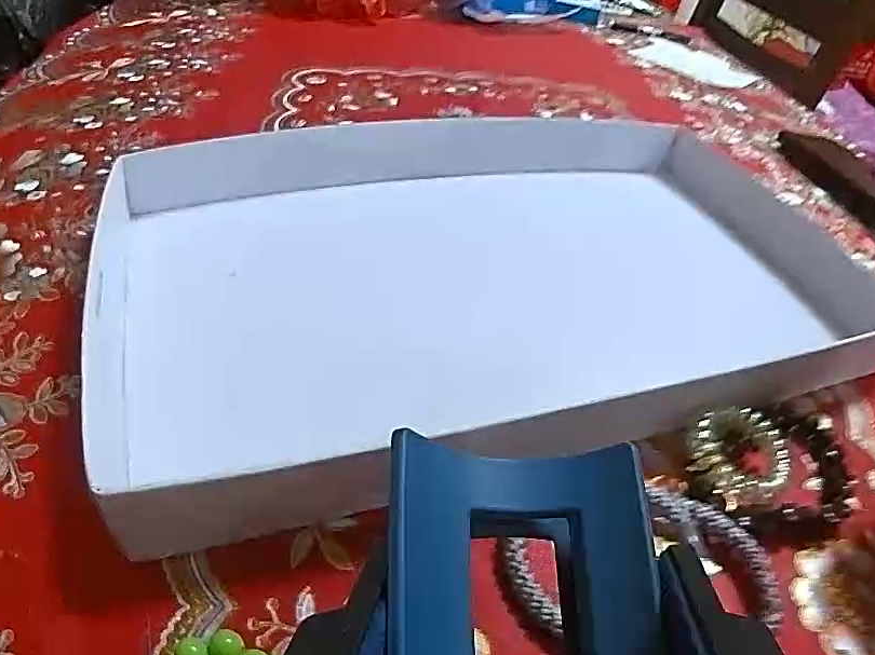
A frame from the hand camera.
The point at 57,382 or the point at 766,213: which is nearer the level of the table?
the point at 57,382
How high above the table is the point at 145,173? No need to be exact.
2cm
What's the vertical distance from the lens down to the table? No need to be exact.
16cm
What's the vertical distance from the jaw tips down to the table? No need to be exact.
5cm
